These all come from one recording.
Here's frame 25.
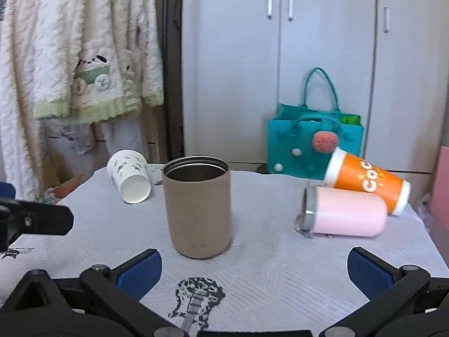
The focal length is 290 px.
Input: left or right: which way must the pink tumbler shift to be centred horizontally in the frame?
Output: Left.
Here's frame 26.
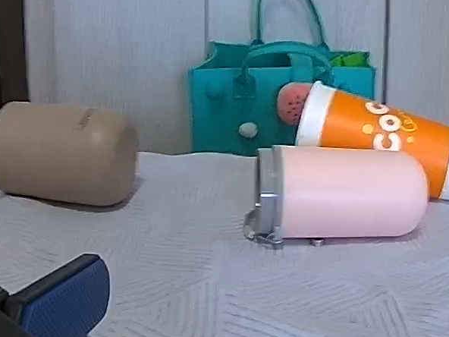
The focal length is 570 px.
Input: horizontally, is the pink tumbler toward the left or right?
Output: Right.
